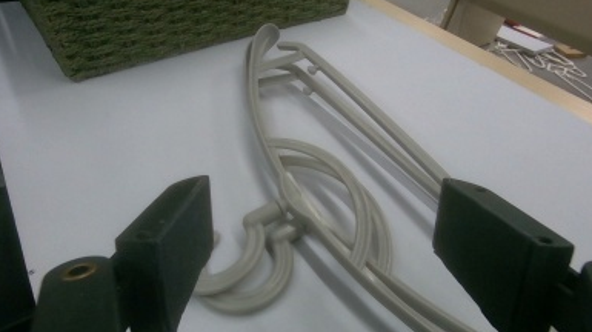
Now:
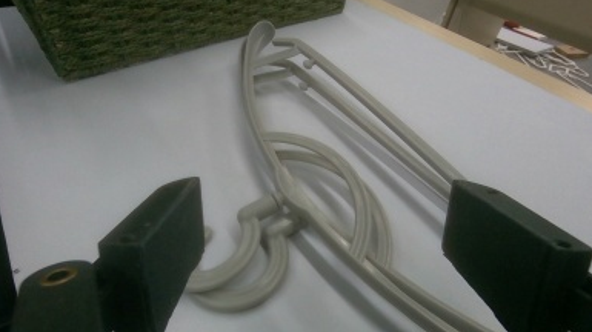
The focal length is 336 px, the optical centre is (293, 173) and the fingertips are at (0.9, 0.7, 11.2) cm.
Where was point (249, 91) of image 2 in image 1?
[254, 94]
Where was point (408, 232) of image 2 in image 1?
[406, 240]
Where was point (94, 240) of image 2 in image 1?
[106, 239]
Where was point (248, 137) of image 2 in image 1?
[252, 141]
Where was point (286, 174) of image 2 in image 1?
[291, 181]
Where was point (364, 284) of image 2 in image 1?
[363, 289]
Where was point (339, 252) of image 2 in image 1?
[339, 258]
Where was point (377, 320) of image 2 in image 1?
[375, 324]
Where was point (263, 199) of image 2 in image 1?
[268, 205]
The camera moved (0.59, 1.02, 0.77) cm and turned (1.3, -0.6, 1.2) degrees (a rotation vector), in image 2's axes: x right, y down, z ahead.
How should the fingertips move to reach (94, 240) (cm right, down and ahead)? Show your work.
In image 1: (106, 239)
Lens distortion: small
Without the rotation = (106, 239) rotated by (-1.3, 0.6, -1.2) degrees = (111, 250)
Parallax in x = 111 - 94 = 17 px
Pixels from centre = 111 - 293 = -182 px
Depth = (focal length * move right - pixels from centre * move ahead) / parallax = (336 * 0.59 - (-182) * 0.77) / 17 = (198.24 - (-140.14)) / 17 = 338.38 / 17 = 19.9 cm
Right of the camera = (x - centre x) * depth / focal length = (94 - 293) * 19.9 / 336 = -11.8 cm
Down from the camera = (y - centre y) * depth / focal length = (240 - 173) * 19.9 / 336 = 4.0 cm
Offset = (right, down, depth) - fingertips = (-11.8, 4.0, 19.9) - (0.9, 0.7, 11.2) = (-12.7, 3.3, 8.7) cm
Would the fingertips close on that exact spot? no
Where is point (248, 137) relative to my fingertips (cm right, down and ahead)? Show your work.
In image 1: (252, 141)
Lens distortion: small
Without the rotation = (252, 141) rotated by (-1.3, 0.6, -1.2) degrees = (255, 150)
Parallax in y = 150 - 137 = 13 px
Pixels from centre = 150 - 173 = -23 px
Depth = (focal length * move down - pixels from centre * move ahead) / parallax = (336 * 1.02 - (-23) * 0.77) / 13 = (342.72 - (-17.71)) / 13 = 360.43 / 13 = 27.7 cm
Right of the camera = (x - centre x) * depth / focal length = (248 - 293) * 27.7 / 336 = -3.7 cm
Down from the camera = (y - centre y) * depth / focal length = (137 - 173) * 27.7 / 336 = -3.0 cm
Offset = (right, down, depth) - fingertips = (-3.7, -3.0, 27.7) - (0.9, 0.7, 11.2) = (-4.6, -3.7, 16.5) cm
Would the fingertips close on that exact spot? no
